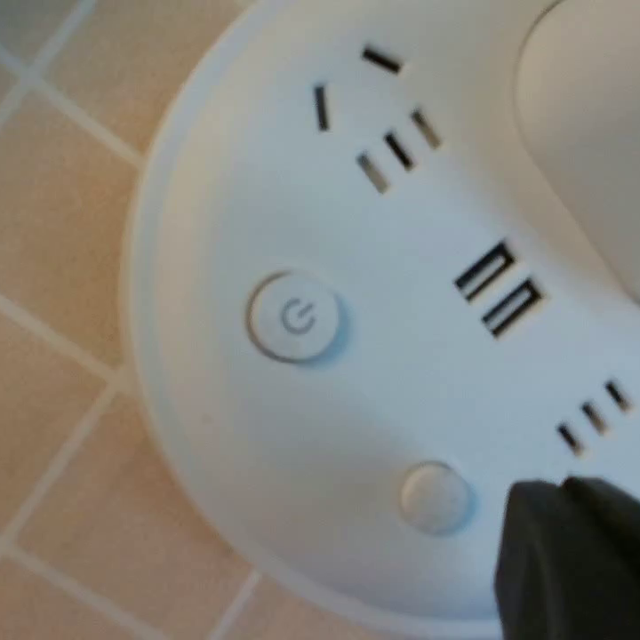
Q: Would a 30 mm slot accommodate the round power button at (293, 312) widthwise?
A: yes
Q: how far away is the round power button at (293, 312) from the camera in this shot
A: 135 mm
